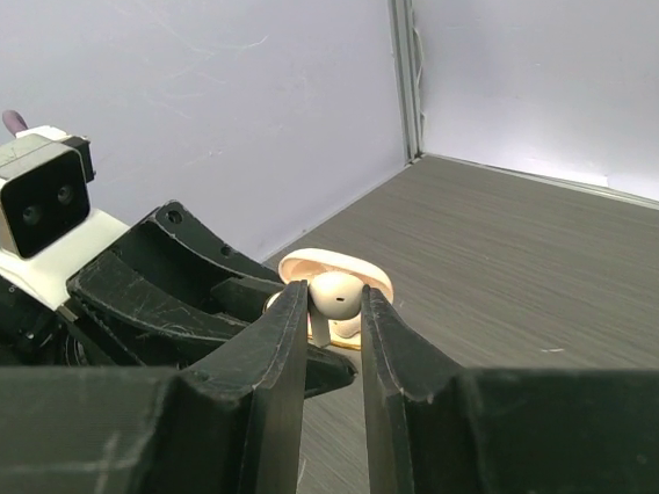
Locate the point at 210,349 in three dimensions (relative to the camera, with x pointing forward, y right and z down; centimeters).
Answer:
(19.0, -4.9, 4.3)

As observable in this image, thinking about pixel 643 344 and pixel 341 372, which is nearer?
pixel 341 372

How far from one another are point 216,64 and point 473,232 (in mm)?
445

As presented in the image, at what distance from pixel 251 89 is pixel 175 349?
0.570m

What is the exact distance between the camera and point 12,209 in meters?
0.185

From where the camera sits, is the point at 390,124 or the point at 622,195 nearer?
the point at 622,195

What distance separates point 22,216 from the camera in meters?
0.191

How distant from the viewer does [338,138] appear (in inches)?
32.48

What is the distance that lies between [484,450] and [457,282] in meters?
0.583

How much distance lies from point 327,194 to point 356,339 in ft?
2.192

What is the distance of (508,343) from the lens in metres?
0.500

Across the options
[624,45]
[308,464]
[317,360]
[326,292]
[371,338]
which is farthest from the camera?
[624,45]

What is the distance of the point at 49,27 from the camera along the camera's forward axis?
1.668 ft

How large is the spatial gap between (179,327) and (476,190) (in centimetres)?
67.1

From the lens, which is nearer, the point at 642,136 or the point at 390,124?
the point at 642,136

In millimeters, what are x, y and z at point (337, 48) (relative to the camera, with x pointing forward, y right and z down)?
(759, 13, -334)

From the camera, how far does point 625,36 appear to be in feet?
1.915

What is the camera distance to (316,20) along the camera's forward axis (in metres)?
0.716

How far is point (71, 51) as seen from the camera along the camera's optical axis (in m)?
0.528

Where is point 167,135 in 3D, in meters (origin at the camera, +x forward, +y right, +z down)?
(0.629, -0.223, -0.154)

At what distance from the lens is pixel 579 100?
0.672m

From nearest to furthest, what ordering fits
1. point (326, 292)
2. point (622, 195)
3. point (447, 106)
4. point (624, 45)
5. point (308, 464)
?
1. point (326, 292)
2. point (308, 464)
3. point (624, 45)
4. point (622, 195)
5. point (447, 106)

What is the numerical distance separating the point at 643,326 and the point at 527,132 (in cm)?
40.2
